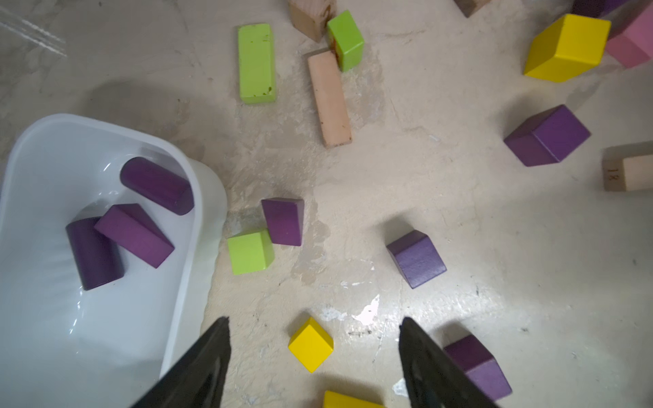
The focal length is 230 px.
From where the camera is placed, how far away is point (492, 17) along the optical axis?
19.6 cm

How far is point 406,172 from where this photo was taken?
0.206 metres

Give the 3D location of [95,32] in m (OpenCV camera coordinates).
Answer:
(-0.229, -0.162, 0.237)

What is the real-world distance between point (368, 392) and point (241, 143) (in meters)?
0.250

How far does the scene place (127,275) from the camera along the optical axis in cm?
23.3

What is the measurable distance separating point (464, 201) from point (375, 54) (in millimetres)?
147

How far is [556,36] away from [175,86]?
0.322 metres

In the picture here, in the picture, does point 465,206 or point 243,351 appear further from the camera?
point 243,351

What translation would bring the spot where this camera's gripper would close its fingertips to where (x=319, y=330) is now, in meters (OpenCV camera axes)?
(0.004, 0.063, 0.114)

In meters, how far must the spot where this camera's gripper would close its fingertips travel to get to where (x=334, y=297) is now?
0.126

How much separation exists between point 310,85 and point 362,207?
0.117m

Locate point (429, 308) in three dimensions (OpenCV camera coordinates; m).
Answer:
(0.102, 0.094, 0.206)

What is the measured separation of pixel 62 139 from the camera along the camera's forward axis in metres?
0.182

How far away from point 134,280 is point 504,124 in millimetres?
376

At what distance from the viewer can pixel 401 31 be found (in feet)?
0.670

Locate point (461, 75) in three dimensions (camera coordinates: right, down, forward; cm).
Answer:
(12.8, -10.0, 20.0)

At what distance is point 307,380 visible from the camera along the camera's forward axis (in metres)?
0.218

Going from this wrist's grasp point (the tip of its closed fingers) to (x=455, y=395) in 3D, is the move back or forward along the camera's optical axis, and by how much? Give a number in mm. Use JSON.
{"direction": "back", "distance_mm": 36}

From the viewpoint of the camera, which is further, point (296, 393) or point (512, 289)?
point (296, 393)

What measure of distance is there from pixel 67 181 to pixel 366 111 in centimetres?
27.8

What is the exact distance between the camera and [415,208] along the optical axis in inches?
8.10

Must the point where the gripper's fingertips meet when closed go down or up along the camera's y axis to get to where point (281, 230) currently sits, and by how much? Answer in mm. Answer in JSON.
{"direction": "up", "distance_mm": 23}

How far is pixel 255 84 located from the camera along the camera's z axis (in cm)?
20.3

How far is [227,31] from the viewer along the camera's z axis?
221 millimetres
